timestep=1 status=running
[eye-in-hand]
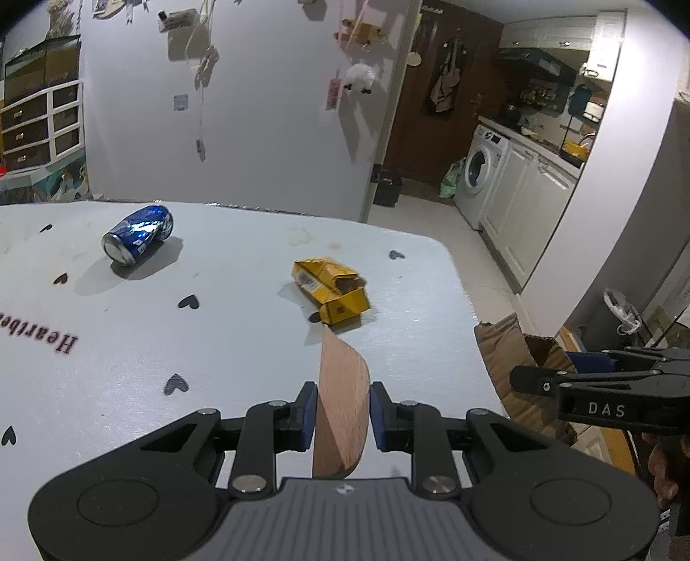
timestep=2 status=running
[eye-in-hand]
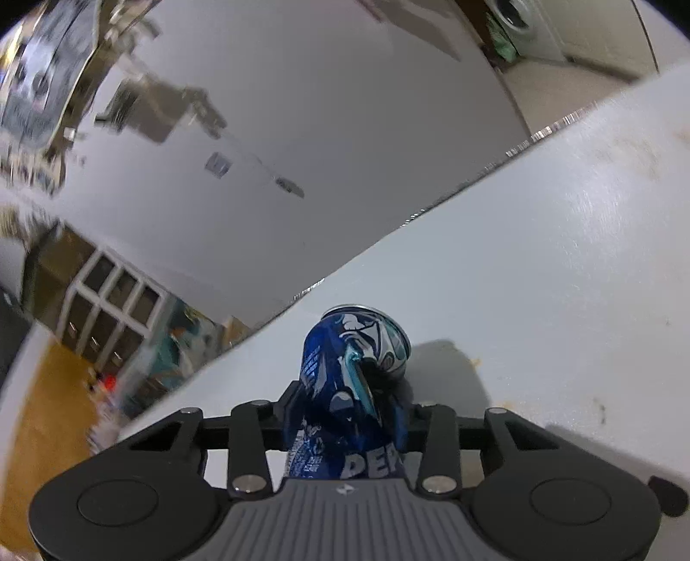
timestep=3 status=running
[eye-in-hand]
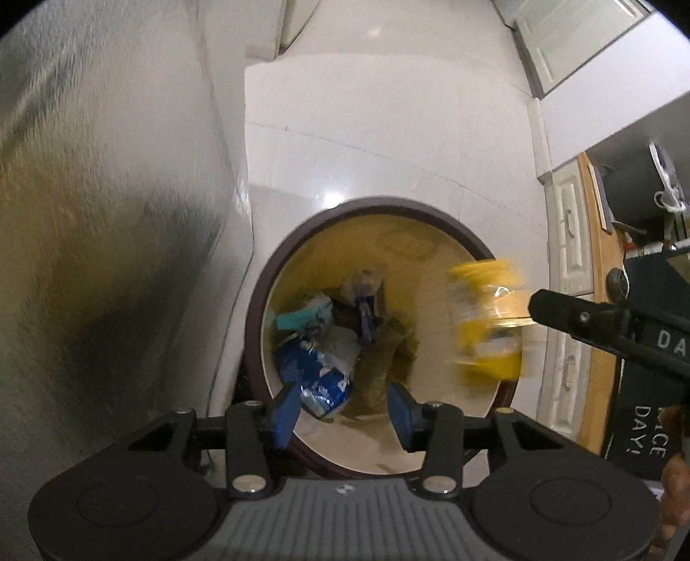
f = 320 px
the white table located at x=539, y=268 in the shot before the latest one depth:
15.8 centimetres
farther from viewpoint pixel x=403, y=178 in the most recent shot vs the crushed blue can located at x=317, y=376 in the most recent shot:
pixel x=403, y=178 in the most recent shot
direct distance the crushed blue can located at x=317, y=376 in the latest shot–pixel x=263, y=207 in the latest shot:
52.8 centimetres
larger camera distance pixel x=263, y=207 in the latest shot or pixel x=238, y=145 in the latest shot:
pixel x=263, y=207 in the latest shot
